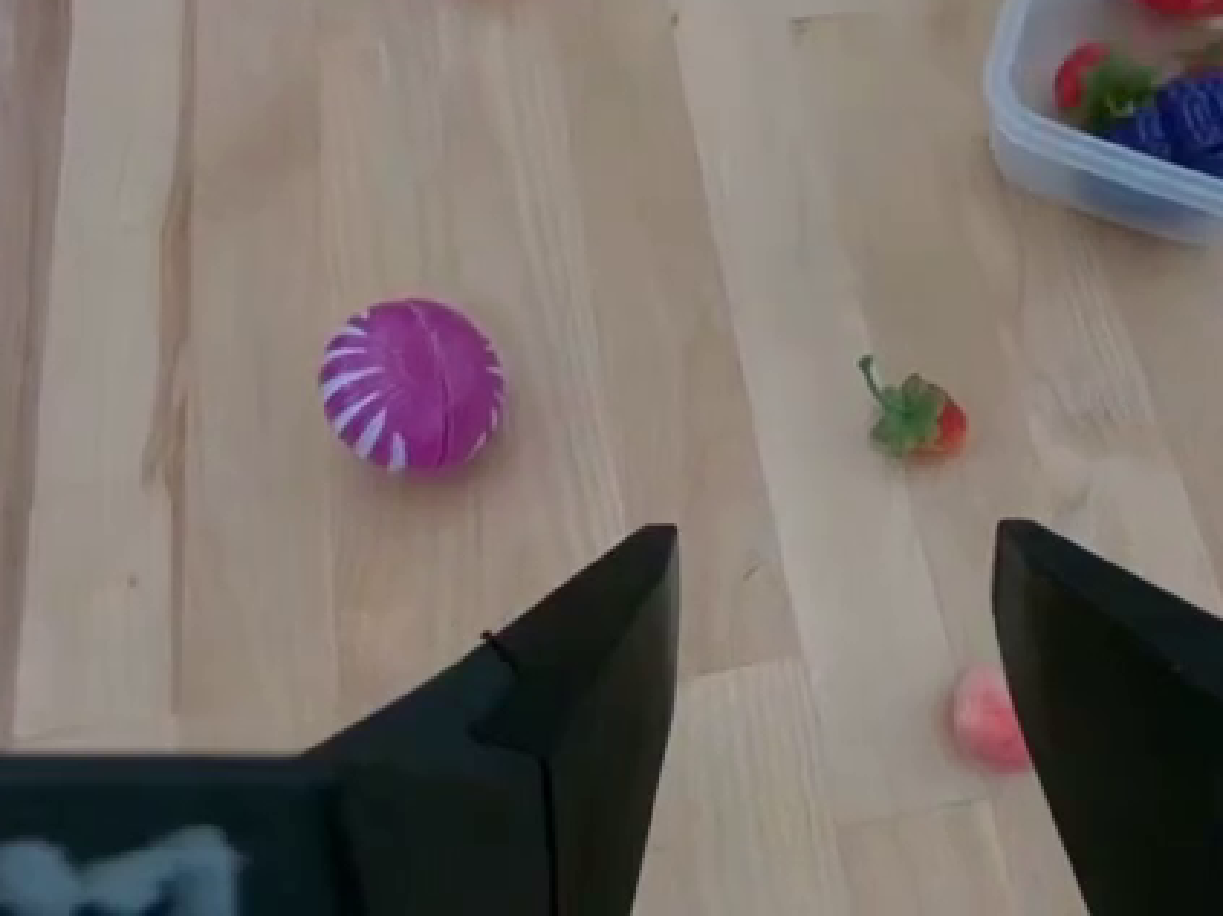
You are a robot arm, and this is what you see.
Operator: If I drag the magenta-striped ball straight toward the small strawberry located at <917, 429>, which way does it move in the image, left or right? Format: JSON
Robot: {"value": "right"}
Operator: Reading the image from its right edge, does the magenta-striped ball come later than the small strawberry located at <917, 429>? Format: JSON
Robot: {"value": "yes"}
